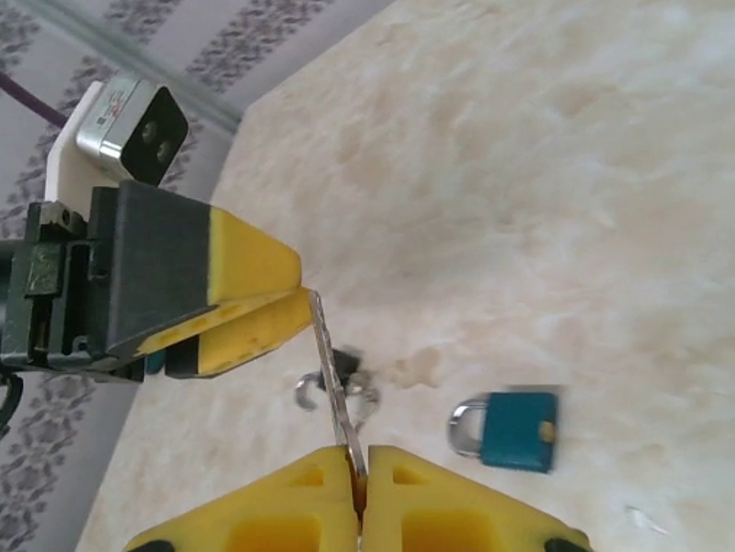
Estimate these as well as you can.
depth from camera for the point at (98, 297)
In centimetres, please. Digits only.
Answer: 19.3
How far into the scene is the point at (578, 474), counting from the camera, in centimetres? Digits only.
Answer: 26.3
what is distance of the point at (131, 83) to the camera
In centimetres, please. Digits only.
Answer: 24.4
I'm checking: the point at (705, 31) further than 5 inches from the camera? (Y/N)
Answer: Y.
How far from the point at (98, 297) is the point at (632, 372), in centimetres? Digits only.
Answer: 22.7
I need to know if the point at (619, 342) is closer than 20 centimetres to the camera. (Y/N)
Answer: N.
